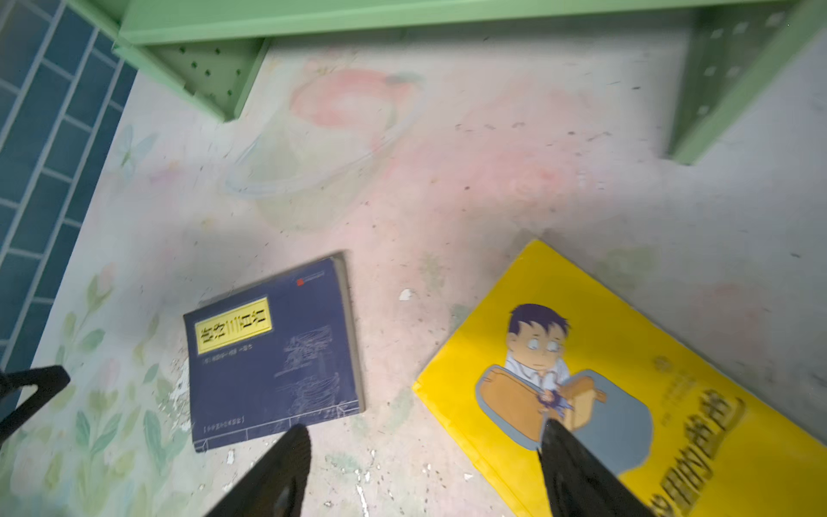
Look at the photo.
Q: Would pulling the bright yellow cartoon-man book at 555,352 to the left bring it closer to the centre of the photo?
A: Yes
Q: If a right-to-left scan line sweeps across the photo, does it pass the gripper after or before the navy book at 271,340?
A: Before
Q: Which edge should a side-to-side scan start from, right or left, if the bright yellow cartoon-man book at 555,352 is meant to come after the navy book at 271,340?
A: Left
